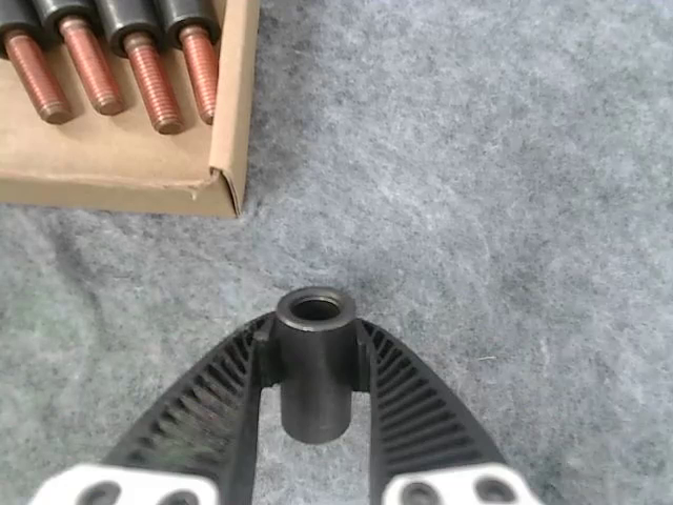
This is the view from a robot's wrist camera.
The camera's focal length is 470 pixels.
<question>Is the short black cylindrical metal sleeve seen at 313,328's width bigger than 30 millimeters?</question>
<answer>no</answer>
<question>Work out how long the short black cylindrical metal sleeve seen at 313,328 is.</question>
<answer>It's about 41 millimeters long.</answer>
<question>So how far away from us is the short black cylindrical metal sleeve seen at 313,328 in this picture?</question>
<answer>Around 111 millimeters.</answer>
